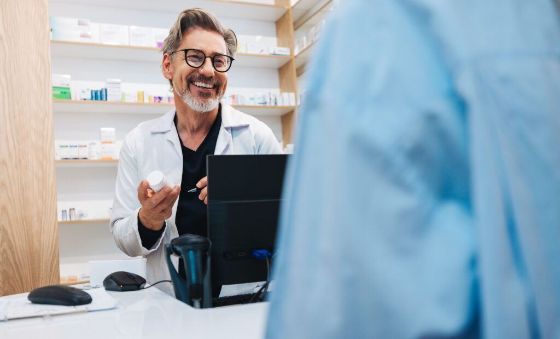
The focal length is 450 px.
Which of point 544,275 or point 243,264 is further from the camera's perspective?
point 243,264

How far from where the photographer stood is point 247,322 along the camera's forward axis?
94 centimetres

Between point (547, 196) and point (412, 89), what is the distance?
0.45ft

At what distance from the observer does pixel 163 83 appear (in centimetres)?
396

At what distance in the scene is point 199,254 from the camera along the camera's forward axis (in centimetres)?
107

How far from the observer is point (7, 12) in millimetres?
2080

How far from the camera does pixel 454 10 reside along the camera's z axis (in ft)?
1.19

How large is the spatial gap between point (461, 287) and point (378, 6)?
23 centimetres

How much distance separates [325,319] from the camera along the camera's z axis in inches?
13.1

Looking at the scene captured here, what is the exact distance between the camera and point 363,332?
33cm

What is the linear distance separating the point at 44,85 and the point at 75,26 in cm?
159

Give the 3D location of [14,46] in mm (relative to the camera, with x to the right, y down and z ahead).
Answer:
(-1224, -567, 2078)

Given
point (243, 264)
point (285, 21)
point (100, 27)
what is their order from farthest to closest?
point (285, 21) > point (100, 27) > point (243, 264)

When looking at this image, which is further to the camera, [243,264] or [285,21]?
[285,21]

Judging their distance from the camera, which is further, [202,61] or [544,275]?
[202,61]

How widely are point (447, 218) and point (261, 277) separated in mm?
870

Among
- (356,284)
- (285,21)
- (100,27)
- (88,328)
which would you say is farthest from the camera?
(285,21)

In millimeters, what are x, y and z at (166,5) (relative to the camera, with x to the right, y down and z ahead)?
(-988, -1428, 3926)

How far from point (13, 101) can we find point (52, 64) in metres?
1.76

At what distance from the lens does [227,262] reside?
1.13m

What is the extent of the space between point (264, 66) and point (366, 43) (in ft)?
13.5

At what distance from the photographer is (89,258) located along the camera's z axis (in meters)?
3.65

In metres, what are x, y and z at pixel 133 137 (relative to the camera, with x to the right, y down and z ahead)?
(-0.65, -0.14, 2.00)
